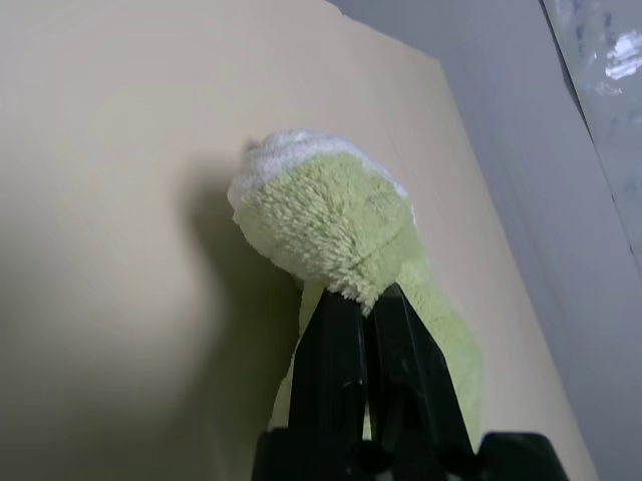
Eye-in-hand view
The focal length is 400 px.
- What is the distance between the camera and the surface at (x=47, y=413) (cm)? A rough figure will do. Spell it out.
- Nine centimetres
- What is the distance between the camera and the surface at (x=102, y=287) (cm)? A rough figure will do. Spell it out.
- Eleven centimetres
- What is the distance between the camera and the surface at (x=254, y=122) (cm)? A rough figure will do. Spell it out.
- Twenty-one centimetres
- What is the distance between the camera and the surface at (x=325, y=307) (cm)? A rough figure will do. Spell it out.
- Nine centimetres
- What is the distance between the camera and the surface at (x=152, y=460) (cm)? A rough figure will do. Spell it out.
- Eleven centimetres
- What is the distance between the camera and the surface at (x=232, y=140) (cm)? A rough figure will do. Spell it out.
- Nineteen centimetres
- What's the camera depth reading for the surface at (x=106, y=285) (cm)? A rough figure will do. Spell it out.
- Twelve centimetres
